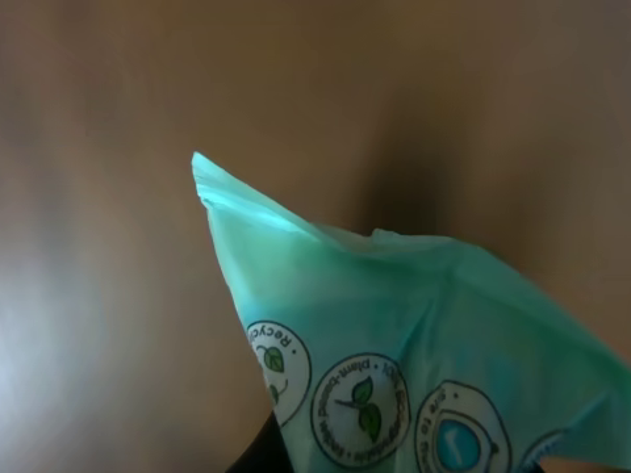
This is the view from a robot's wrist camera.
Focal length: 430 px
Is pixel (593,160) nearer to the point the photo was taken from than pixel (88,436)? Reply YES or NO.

NO

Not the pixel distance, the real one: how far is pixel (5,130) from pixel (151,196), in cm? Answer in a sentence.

A straight line from pixel (5,130) to pixel (151,196) would be 7.6 centimetres long.

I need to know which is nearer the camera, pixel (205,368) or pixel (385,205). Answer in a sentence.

For pixel (205,368) versus pixel (385,205), closer to the camera is pixel (205,368).

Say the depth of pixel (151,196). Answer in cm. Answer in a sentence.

From the viewpoint of this photo, pixel (151,196) is 25.1 centimetres away.

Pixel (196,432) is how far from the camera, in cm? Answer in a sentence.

The range from the camera to pixel (196,432) is 24.8 centimetres.

